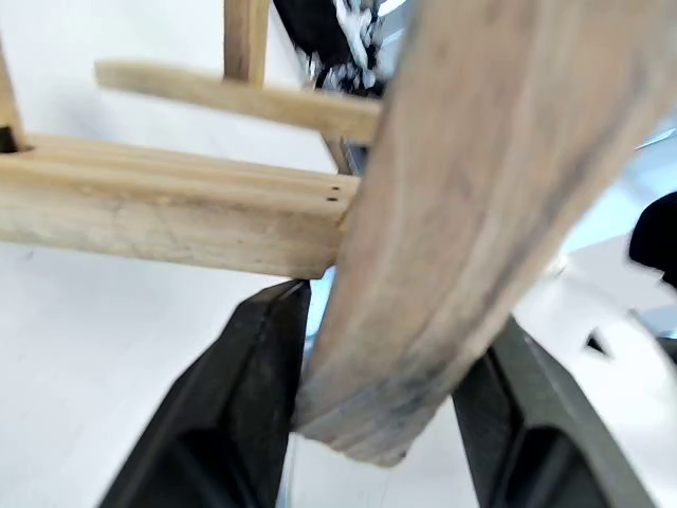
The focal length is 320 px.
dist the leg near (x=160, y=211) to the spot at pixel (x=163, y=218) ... 2 mm
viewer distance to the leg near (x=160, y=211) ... 82 mm
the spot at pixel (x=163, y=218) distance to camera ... 83 mm
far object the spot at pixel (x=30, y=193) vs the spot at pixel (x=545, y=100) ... The spot at pixel (x=30, y=193)
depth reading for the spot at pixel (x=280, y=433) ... 66 mm
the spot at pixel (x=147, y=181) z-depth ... 84 mm
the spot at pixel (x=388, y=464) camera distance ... 82 mm
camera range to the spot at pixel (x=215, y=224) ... 84 mm
